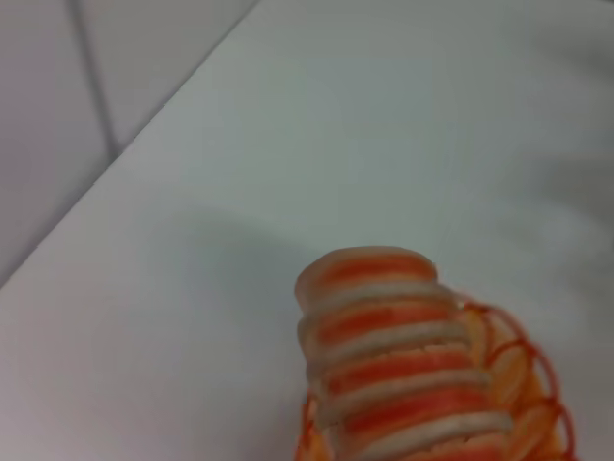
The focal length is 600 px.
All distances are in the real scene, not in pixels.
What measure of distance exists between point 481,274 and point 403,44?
0.255 metres

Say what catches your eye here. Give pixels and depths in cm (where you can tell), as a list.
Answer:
- ridged loaf [395, 354]
- basket [518, 377]: 33.1 cm

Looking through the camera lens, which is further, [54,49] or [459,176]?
[459,176]

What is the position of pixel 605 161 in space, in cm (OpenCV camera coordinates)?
(23.0, -5.3, 46.9)

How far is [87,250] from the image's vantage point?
403 mm

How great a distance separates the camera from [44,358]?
0.354 m

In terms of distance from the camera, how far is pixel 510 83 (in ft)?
1.725

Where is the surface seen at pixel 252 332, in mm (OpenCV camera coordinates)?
(-33, 63, 369)

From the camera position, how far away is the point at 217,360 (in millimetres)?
357

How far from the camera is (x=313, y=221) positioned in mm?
425

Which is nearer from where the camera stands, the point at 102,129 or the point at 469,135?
the point at 102,129

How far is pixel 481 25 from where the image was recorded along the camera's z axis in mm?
579

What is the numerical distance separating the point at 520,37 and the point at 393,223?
0.864 feet

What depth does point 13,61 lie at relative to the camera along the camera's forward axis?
0.329m

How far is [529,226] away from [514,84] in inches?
6.27

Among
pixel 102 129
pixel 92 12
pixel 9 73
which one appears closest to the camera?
pixel 9 73

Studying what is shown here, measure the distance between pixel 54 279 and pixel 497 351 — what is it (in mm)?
277

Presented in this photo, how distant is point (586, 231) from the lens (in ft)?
1.399
